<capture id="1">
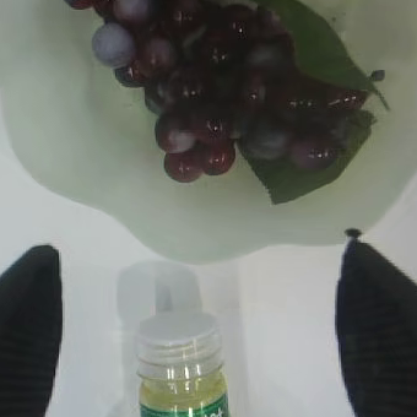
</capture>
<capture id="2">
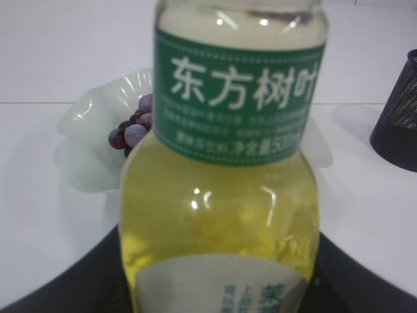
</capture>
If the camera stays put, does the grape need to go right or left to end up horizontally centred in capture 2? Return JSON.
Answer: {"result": "right"}
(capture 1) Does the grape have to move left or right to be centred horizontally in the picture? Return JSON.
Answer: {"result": "right"}
